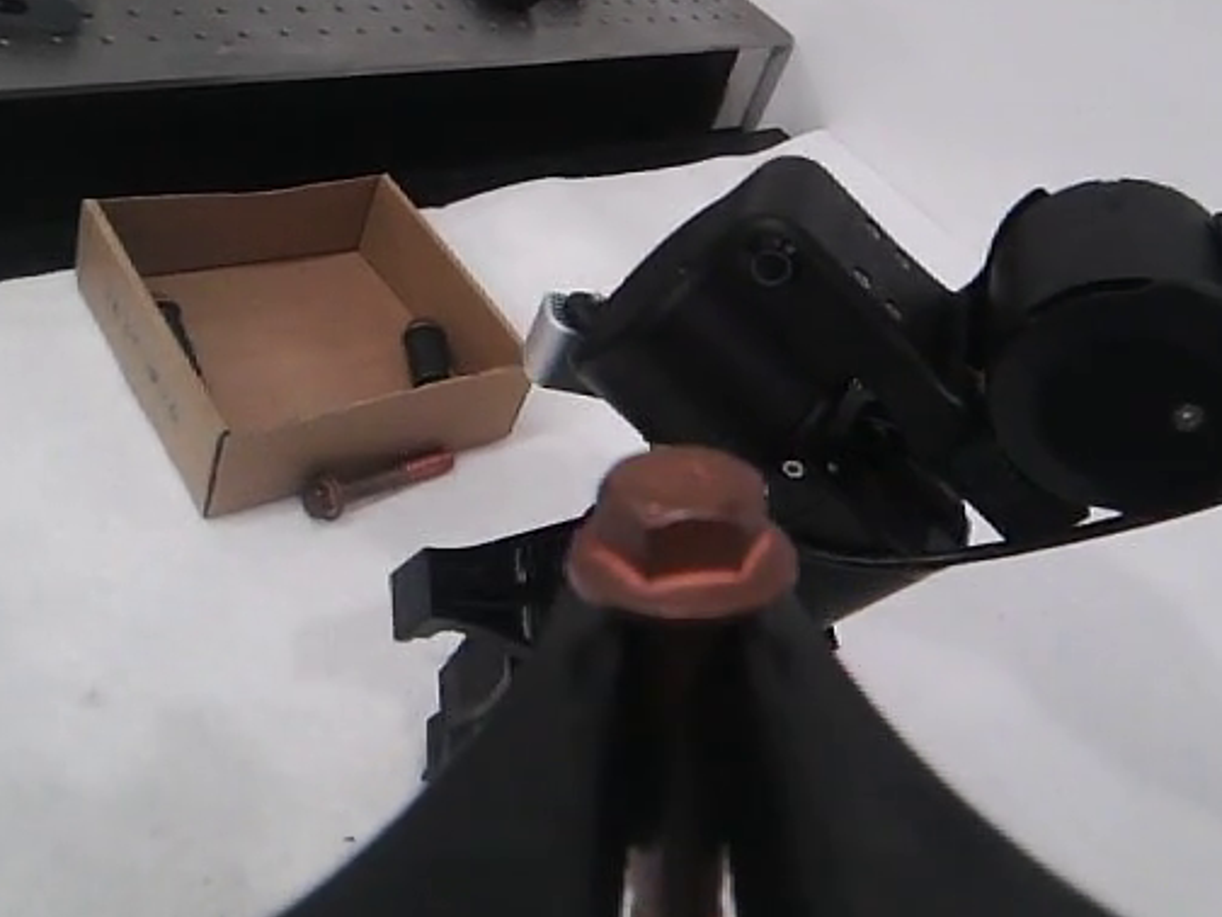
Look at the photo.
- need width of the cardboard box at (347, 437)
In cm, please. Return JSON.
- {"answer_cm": 16.5}
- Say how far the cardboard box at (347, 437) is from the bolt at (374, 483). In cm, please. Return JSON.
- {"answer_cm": 2.9}
